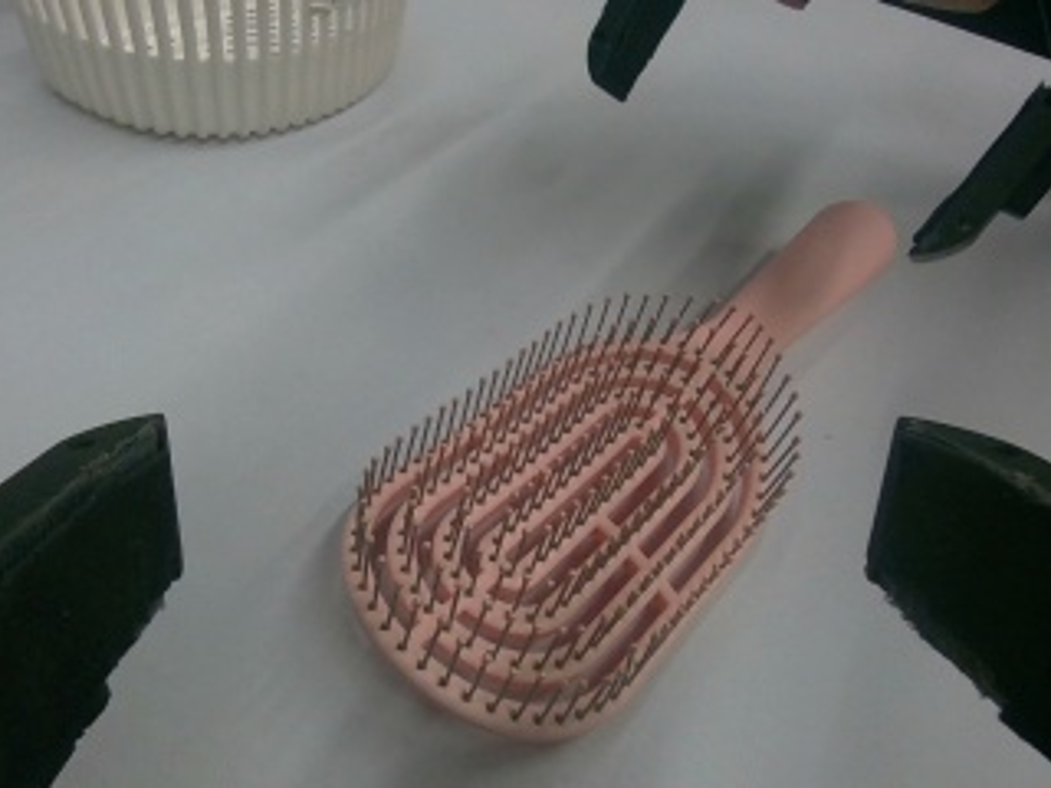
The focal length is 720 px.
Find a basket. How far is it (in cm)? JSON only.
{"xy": [182, 67], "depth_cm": 23.1}
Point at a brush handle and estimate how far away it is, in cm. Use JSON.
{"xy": [839, 254], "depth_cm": 23.2}
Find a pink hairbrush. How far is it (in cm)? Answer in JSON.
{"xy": [563, 507], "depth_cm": 16.9}
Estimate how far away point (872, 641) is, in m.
0.171
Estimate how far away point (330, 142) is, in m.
0.272
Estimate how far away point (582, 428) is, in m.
0.184
